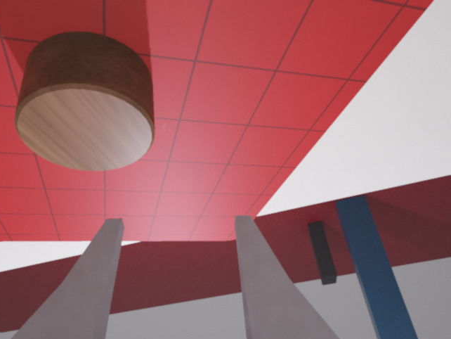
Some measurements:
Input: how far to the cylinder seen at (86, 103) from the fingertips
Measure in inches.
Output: 2.3 inches
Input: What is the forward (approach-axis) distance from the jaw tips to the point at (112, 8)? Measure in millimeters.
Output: 38 millimeters
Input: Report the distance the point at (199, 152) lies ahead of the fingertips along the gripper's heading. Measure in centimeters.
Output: 7.1 centimeters
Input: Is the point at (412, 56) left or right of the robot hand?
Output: right
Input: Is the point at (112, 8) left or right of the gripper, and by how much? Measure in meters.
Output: left 0.023 meters
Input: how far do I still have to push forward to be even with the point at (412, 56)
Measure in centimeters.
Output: 5.9 centimeters
